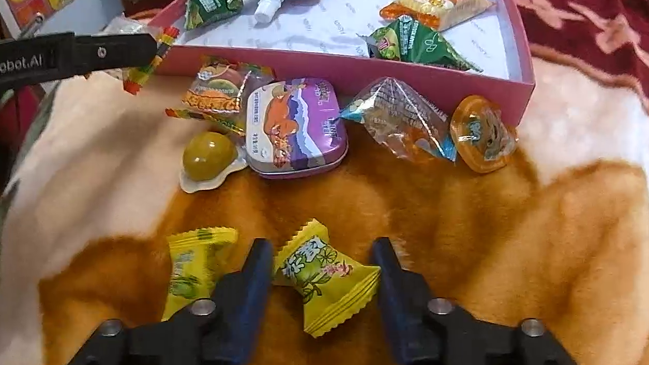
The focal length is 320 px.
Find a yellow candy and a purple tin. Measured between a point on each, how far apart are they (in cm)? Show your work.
Yellow candy: at (323, 278), depth ~ 10.5 cm
Purple tin: at (291, 128), depth ~ 14.8 cm
Gap across the image ~ 5.8 cm
Depth gap = 14.8 - 10.5 = 4.3 cm
Distance = sqrt(gap across the image**2 + depth gap**2) = sqrt(5.8**2 + 4.3**2) = 7.2 cm
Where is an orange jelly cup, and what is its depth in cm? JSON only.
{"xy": [483, 133], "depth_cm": 13.5}
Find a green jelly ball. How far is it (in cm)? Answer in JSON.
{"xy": [208, 154], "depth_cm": 15.0}
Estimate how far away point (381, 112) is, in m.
0.138
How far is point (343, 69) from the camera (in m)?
0.160
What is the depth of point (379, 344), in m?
0.103
